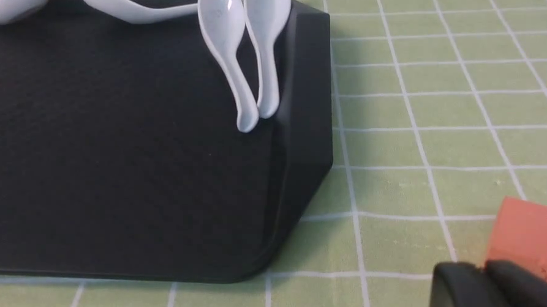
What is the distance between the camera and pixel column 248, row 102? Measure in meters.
Its depth is about 0.36 meters.
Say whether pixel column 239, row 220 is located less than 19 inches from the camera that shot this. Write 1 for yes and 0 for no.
1
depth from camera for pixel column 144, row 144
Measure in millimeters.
Estimated at 350 millimeters.
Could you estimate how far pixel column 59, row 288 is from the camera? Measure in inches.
Somewhere near 11 inches.
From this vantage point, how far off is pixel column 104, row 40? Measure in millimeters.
The depth is 443 millimeters.
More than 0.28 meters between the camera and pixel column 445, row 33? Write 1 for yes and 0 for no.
1
